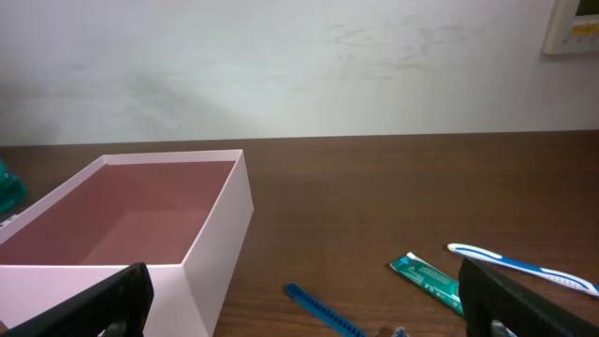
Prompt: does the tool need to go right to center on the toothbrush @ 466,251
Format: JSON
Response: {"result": true}

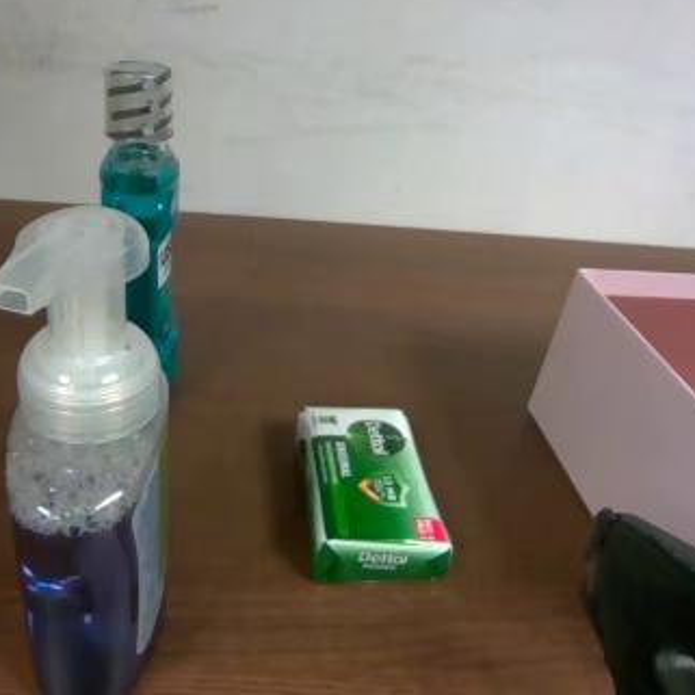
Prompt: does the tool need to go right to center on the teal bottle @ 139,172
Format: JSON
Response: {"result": false}

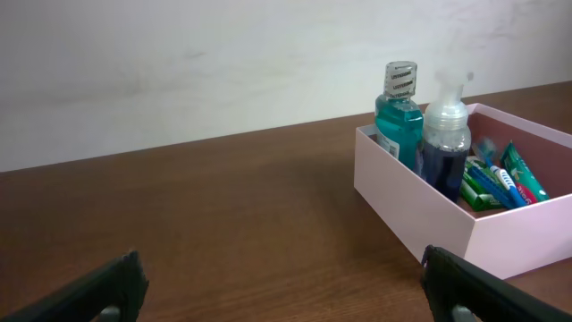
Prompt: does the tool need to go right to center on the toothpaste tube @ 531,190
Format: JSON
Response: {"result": true}

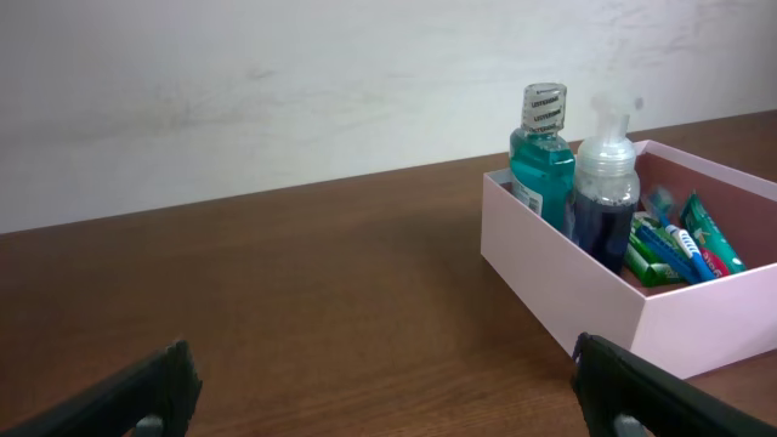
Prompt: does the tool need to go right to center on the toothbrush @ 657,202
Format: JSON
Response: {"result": true}

